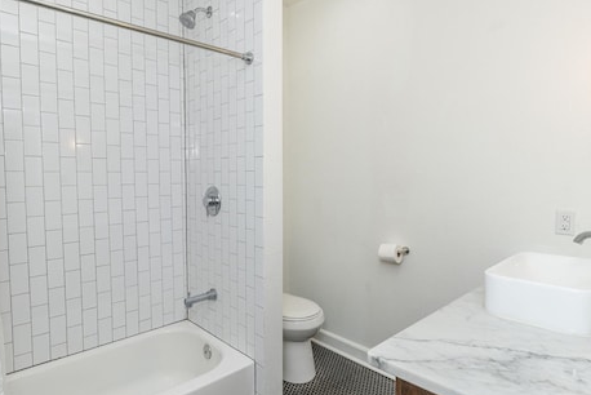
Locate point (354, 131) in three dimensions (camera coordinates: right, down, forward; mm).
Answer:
(382, -439, 2351)

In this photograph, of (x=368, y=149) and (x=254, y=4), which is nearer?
(x=254, y=4)

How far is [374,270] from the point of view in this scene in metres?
2.31

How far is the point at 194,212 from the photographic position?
2142mm

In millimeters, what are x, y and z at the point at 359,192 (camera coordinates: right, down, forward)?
(415, -32, 2355)

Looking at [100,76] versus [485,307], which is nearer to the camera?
[485,307]

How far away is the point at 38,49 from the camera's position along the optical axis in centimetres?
163

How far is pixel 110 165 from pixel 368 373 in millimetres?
1971

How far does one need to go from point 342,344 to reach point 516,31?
6.88 ft

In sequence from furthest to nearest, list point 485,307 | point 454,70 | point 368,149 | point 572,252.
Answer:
point 368,149 > point 454,70 > point 572,252 > point 485,307

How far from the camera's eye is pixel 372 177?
2276mm

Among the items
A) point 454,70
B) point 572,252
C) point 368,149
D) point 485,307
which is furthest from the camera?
point 368,149

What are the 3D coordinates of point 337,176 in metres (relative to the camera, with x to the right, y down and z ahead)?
(0.29, -0.15, 2.48)

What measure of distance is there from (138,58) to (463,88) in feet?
5.80

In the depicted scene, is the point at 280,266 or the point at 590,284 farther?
the point at 280,266

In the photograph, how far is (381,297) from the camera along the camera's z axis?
229 centimetres

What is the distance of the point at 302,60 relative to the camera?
2657mm

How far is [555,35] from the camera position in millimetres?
1581

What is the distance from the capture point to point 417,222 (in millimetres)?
2084

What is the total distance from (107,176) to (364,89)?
5.28 ft

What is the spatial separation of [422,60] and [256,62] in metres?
0.97

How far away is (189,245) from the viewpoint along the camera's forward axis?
2207mm

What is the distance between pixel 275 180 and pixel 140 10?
1.28 metres
